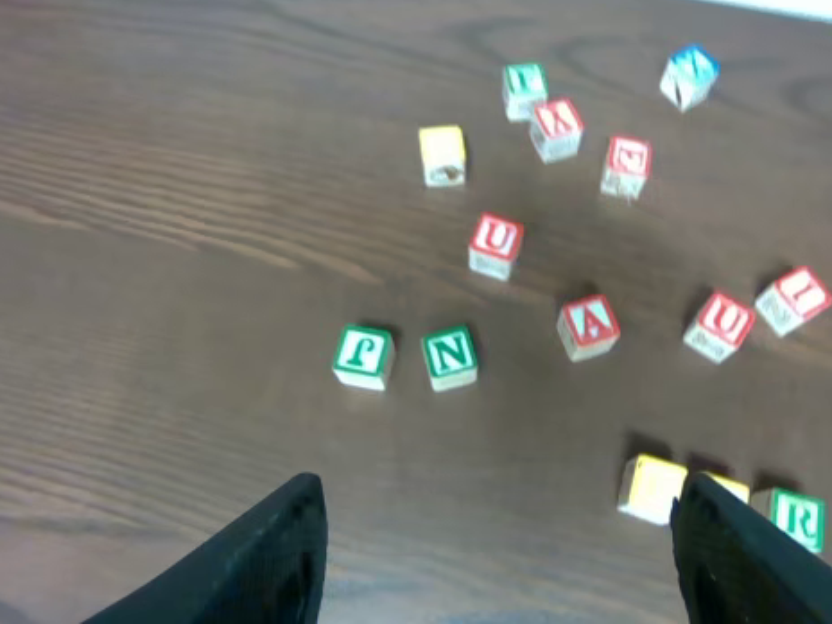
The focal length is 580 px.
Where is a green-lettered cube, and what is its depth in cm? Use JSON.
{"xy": [366, 354], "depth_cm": 35.5}
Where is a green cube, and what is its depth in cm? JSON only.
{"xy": [797, 510], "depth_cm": 33.0}
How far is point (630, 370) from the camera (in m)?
0.39
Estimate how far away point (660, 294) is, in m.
0.42
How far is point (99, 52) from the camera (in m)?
0.48
